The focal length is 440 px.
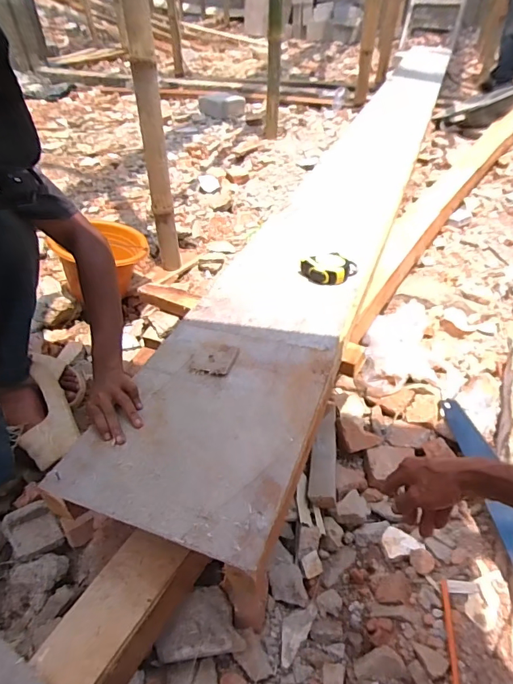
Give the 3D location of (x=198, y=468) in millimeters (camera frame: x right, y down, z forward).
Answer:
(-81, 177, 617)

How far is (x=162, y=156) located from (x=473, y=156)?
1417 mm

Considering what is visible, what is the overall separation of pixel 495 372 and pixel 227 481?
0.744 meters

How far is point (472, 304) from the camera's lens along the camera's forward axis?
1.202 meters

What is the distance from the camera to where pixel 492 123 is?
7.203ft

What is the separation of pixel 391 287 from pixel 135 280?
76.7cm

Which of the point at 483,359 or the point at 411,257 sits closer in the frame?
the point at 483,359

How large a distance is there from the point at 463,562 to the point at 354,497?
0.667ft

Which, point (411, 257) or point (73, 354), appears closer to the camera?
point (73, 354)

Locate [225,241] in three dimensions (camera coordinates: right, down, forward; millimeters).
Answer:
(-108, -347, 1516)

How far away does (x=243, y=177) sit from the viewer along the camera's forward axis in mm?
1930

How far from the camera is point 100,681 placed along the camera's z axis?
570mm

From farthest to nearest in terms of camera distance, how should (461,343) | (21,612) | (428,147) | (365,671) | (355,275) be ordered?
(428,147), (461,343), (355,275), (21,612), (365,671)

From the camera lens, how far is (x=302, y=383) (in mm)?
743

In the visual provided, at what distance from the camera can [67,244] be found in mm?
809

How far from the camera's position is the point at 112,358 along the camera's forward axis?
2.601 feet

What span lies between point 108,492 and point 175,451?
4.13 inches

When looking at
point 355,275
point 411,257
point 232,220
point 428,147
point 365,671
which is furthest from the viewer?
point 428,147

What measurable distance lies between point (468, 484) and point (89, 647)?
53.7 cm

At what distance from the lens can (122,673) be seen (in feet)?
1.968

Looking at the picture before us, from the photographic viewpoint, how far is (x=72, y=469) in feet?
2.093

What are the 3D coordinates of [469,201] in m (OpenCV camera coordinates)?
(0.817, -0.540, 1.694)
